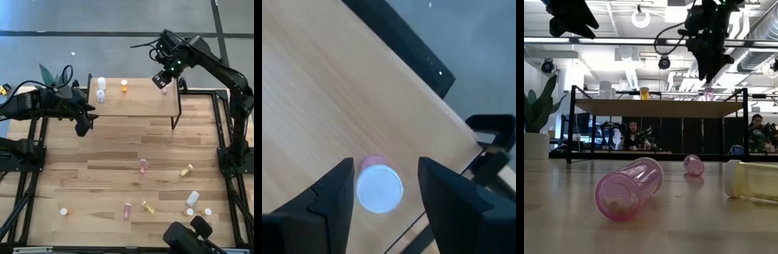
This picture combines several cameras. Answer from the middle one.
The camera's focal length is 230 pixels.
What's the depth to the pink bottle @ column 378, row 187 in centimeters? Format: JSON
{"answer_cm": 12.9}
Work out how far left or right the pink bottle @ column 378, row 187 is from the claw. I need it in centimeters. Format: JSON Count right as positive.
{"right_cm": -0.5}
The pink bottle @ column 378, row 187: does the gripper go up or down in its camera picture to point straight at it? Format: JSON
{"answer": "down"}
